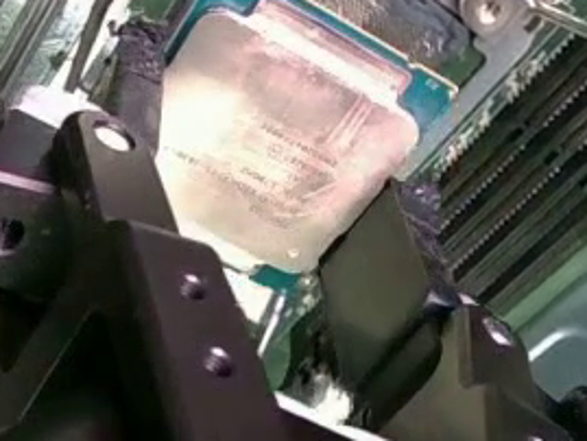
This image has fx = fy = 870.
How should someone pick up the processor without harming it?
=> Gently, by its edges.
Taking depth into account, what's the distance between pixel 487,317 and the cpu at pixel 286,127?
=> It comes to 4.3 cm.
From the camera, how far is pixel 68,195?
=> 10.1 cm.
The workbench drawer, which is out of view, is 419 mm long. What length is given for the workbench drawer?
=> The workbench drawer is given as 419 mm long.
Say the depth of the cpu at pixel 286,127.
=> Its depth is about 14.2 cm.
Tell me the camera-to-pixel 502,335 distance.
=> I'd say 12.8 cm.
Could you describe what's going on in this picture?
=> A close-up view looks down into some computer hardware, with a shiny metal-topped chip near the top middle. Dark gripper parts reach in from the lower left and lower right. Green circuit board and long dark slots show in the background.
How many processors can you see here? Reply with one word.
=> One
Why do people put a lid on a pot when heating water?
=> A lid keeps the heat in, so the water boils sooner.
